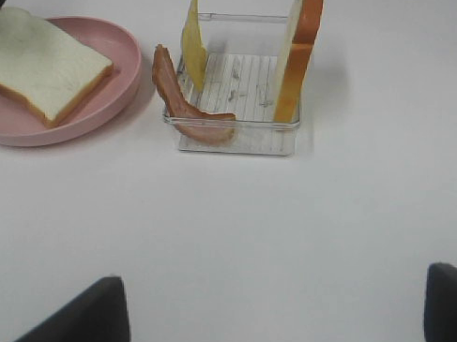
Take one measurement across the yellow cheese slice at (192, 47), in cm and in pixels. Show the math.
True size: about 8.6 cm
Edge pixels: (188, 11), (199, 91)
Size in pixels = sqrt((199 - 188)^2 + (91 - 11)^2) = 81 px
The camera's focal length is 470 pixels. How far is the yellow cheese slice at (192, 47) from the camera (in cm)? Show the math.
Distance from the camera = focal length * true size / size in pixels = 470 * 8.6 / 81 = 49.9 cm
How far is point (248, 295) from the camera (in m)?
0.38
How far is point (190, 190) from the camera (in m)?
0.45
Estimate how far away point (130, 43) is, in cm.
55.9
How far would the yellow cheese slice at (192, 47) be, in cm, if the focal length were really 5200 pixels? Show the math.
Distance from the camera = focal length * true size / size in pixels = 5200 * 8.6 / 81 = 552.1 cm
